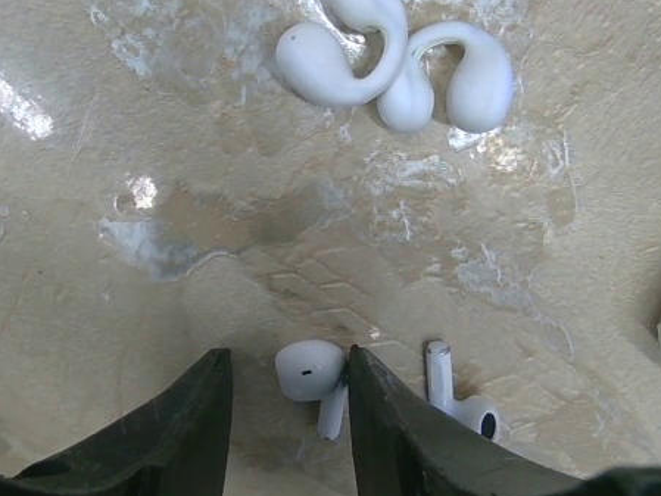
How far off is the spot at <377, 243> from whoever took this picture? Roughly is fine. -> approximately 6 in
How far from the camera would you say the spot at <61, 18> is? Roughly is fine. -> approximately 5 in
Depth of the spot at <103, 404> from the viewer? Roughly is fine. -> approximately 6 in
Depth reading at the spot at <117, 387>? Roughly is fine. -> approximately 6 in
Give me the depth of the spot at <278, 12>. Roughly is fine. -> approximately 5 in
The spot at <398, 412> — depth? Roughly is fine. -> approximately 4 in
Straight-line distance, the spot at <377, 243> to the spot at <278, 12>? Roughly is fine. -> approximately 2 in
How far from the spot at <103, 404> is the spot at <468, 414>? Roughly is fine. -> approximately 4 in
